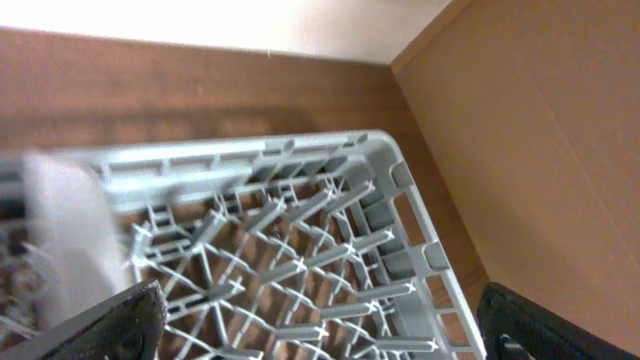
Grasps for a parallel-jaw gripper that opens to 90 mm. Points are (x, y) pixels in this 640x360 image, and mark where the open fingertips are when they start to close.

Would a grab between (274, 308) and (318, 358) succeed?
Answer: Yes

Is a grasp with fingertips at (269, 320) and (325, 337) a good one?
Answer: Yes

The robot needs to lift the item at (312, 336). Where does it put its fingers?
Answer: [[294, 352], [295, 313]]

